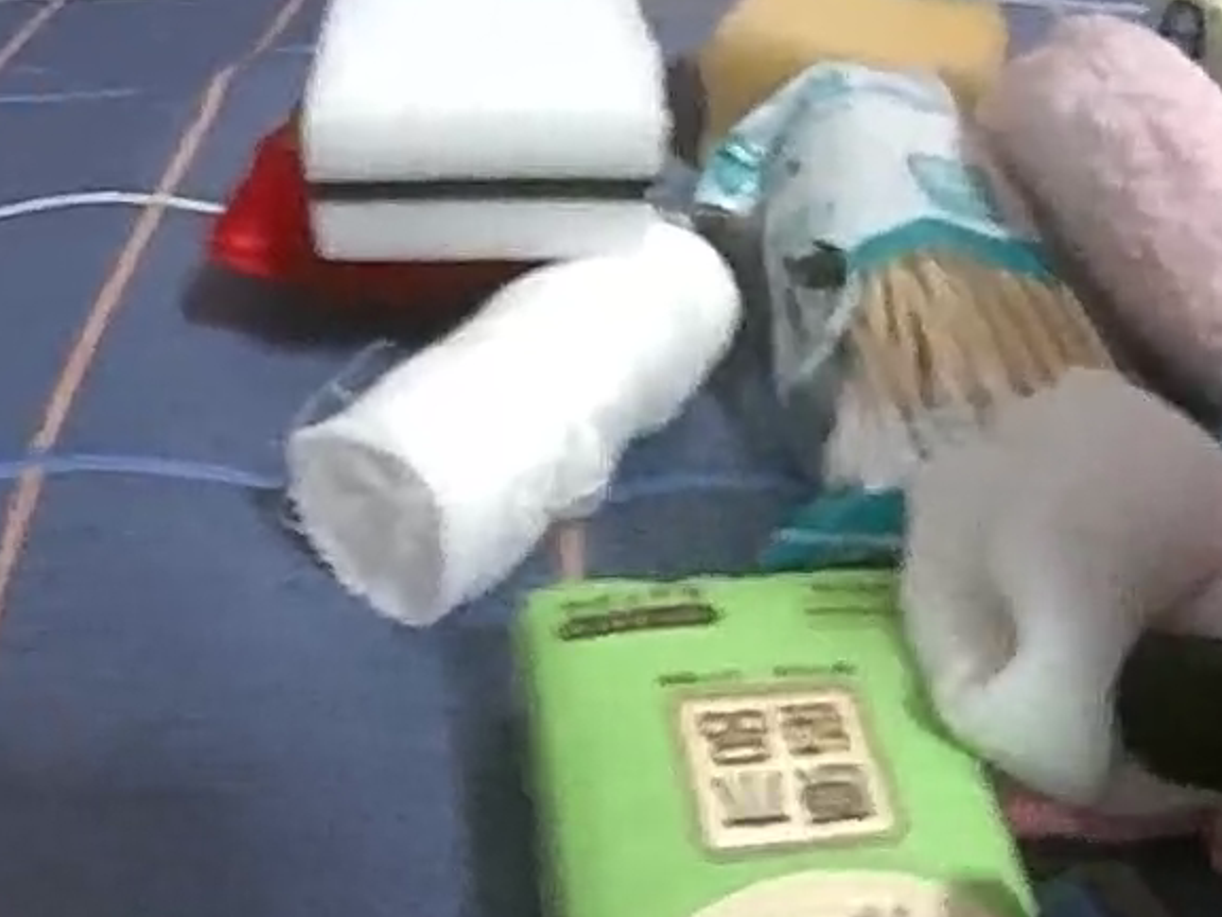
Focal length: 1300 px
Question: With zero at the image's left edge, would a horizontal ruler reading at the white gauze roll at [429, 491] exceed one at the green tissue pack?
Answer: No

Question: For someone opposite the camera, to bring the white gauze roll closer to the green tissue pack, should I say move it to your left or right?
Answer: Left

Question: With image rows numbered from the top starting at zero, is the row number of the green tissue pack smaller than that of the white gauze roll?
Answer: No

